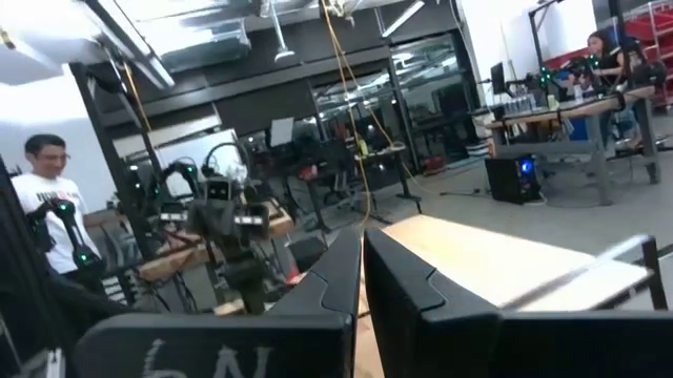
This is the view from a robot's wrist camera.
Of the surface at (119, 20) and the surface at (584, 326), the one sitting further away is the surface at (119, 20).
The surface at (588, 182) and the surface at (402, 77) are 2.5 meters apart.
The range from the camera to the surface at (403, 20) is 4.5 meters.
